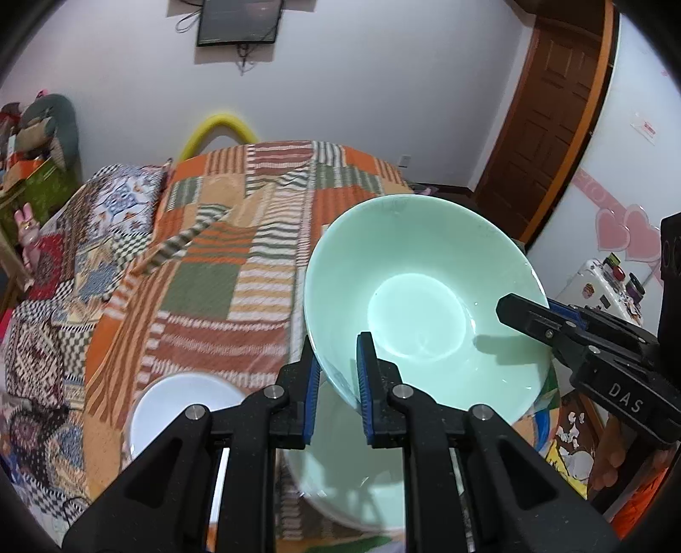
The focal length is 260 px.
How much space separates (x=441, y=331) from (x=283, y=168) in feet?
2.114

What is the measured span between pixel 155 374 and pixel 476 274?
1.149 ft

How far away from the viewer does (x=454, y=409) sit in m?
0.069

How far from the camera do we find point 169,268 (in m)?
0.356

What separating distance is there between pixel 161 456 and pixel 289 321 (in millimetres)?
279

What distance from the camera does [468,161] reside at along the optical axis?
1.980 m

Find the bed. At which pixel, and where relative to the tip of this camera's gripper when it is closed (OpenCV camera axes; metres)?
(238,264), offset (-0.159, -0.051, 0.254)

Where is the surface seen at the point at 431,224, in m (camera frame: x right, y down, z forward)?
(0.060, -0.033, 0.165)

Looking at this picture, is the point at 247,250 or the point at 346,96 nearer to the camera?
the point at 247,250

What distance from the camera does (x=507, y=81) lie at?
1393 mm

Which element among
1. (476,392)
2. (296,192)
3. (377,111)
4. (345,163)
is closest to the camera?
(476,392)

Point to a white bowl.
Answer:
(167, 398)

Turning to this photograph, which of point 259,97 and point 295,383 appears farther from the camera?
point 259,97

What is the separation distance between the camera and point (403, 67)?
3.929ft

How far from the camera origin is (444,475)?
43mm

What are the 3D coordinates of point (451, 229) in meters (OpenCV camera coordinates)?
(0.074, -0.031, 0.164)

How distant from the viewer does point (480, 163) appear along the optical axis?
1.992 m

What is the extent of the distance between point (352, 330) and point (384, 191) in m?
0.590

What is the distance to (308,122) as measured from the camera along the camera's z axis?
1.321m
